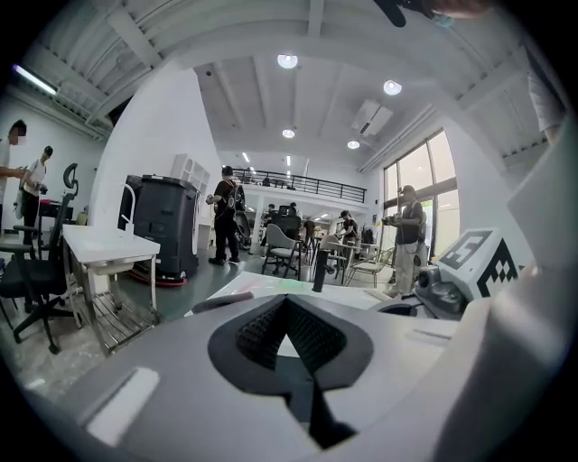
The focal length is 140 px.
### Length of the straight line joining the surface at column 255, row 270 and the surface at column 229, row 272?
roughly 0.45 meters

### Compare the surface at column 246, row 250 with the surface at column 181, row 290: which one is closer to the camera?
I'd say the surface at column 181, row 290.

### Need depth of the surface at column 177, row 246 from the camera.
Estimated at 1.06 meters.

### Which object lies further away from the lens, the surface at column 229, row 272 or the surface at column 178, row 249?
I'd go with the surface at column 229, row 272.

### How far does the camera sit from the surface at column 255, row 270?
Estimated at 2.16 meters.

### Distance from the surface at column 177, row 246 to the surface at column 178, row 249?
About 0.03 meters apart.

### The surface at column 270, row 124 is how far from the camera?
5.79 meters.

